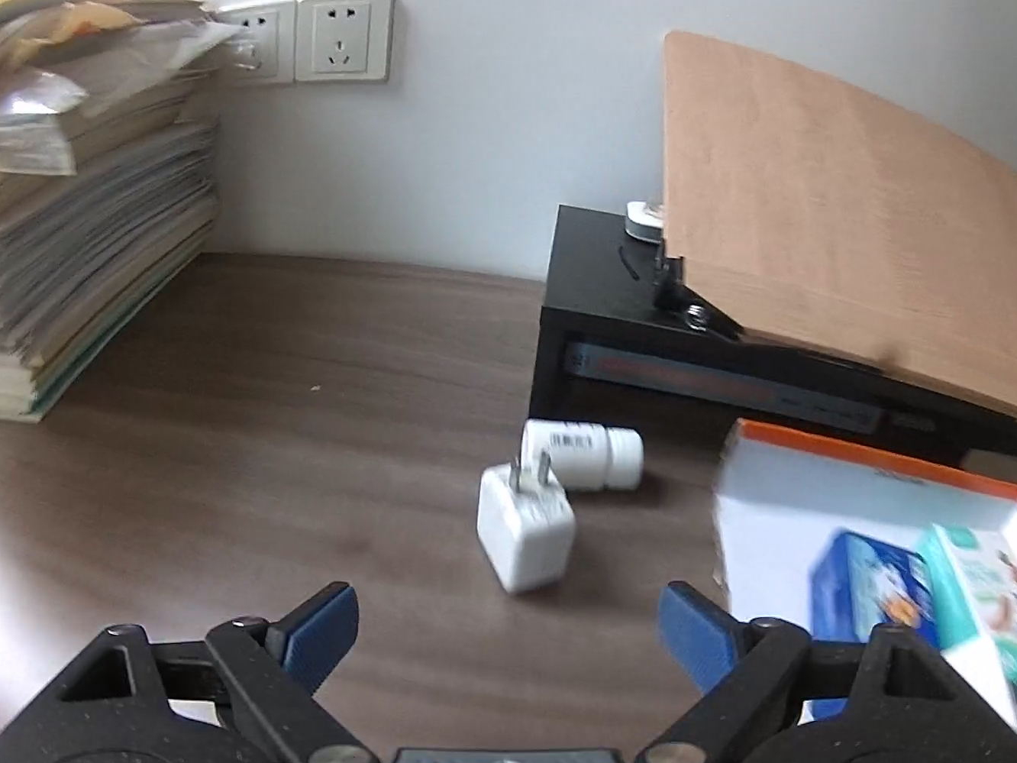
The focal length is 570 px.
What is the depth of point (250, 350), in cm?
34.8
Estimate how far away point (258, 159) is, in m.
0.425
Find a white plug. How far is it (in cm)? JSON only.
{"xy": [527, 523], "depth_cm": 21.2}
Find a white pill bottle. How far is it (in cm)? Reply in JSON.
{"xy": [590, 457], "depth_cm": 26.4}
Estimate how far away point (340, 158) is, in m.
0.423
